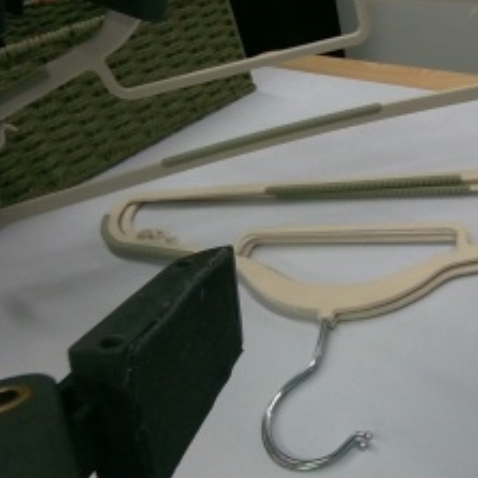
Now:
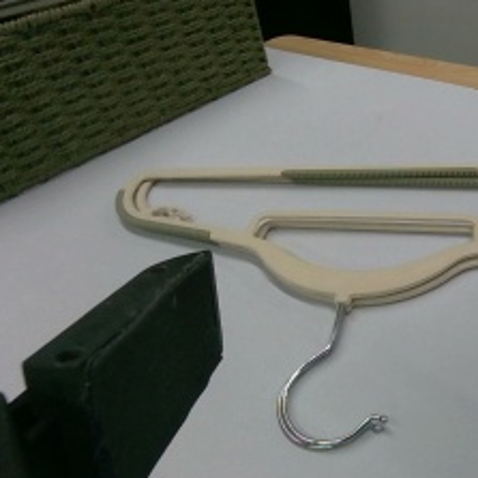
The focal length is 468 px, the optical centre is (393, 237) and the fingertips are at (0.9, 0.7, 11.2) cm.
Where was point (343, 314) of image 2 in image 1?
[327, 329]
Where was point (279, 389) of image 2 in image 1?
[264, 409]
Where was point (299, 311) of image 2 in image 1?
[282, 329]
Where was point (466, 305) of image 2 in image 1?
[450, 314]
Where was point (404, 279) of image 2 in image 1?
[388, 291]
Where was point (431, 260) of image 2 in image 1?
[415, 270]
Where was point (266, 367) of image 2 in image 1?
[251, 388]
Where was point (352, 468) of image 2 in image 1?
out of view
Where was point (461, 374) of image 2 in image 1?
[447, 384]
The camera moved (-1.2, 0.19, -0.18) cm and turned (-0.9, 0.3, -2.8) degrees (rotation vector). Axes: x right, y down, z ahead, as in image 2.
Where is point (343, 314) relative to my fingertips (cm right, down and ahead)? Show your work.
Match in image 1: (327, 329)
Lens distortion: small
Without the rotation = (327, 329) rotated by (0.9, -0.3, 2.8) degrees = (320, 318)
Disparity in x = 320 − 343 = -23 px
Pixels from centre = 320 − 393 = -73 px
Depth = (focal length × move right − pixels from centre × move ahead) / disparity = (468 × (-1.2) − (-73) × (-0.18)) / (-23) = (-561.6 − 13.14) / (-23) = -574.74 / (-23) = 25.0 cm
Right of the camera = (x − centre x) × depth / focal length = (343 − 393) × 25.0 / 468 = -2.7 cm
Down from the camera = (y − centre y) × depth / focal length = (314 − 237) × 25.0 / 468 = 4.1 cm
From the fingertips = (right, down, depth) − fingertips = (-2.7, 4.1, 25.0) − (0.9, 0.7, 11.2) = (-3.6, 3.4, 13.8) cm
If I closed now, would that point be between the fingertips? no
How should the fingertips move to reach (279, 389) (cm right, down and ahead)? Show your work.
Match in image 1: (264, 409)
Lens distortion: small
Without the rotation = (264, 409) rotated by (0.9, -0.3, 2.8) degrees = (254, 394)
Disparity in x = 254 − 279 = -25 px
Pixels from centre = 254 − 393 = -139 px
Depth = (focal length × move right − pixels from centre × move ahead) / disparity = (468 × (-1.2) − (-139) × (-0.18)) / (-25) = (-561.6 − 25.02) / (-25) = -586.62 / (-25) = 23.5 cm
Right of the camera = (x − centre x) × depth / focal length = (279 − 393) × 23.5 / 468 = -5.7 cm
Down from the camera = (y − centre y) × depth / focal length = (389 − 237) × 23.5 / 468 = 7.6 cm
From the fingertips = (right, down, depth) − fingertips = (-5.7, 7.6, 23.5) − (0.9, 0.7, 11.2) = (-6.6, 6.9, 12.3) cm
If I closed now, would that point be between the fingertips? no
